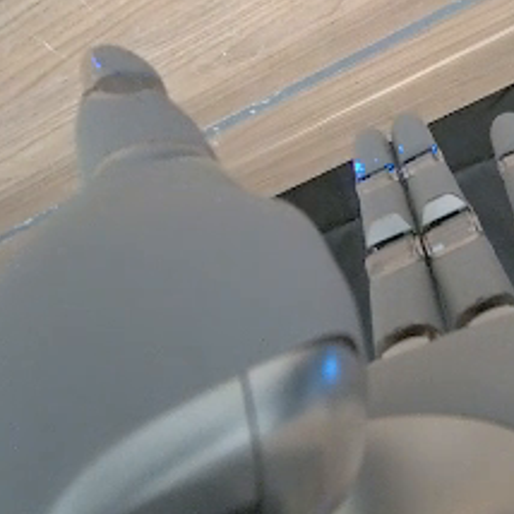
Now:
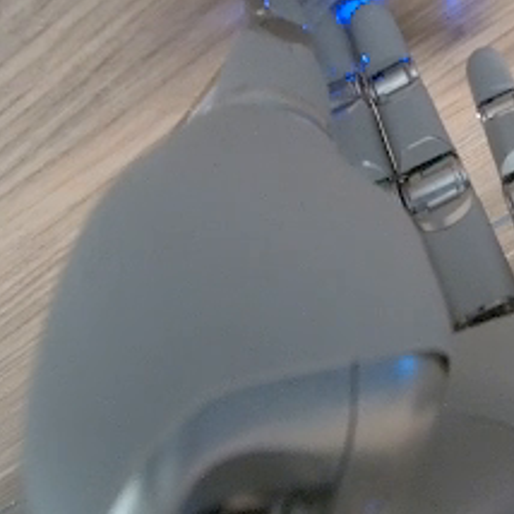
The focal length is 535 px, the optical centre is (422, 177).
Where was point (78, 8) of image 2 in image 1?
out of view
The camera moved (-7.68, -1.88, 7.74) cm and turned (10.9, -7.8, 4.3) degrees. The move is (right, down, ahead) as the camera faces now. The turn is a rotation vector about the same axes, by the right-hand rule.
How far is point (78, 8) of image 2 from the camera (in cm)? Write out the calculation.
Match in image 1: out of view, so can't triangulate
Depth ≈ 12.8 cm
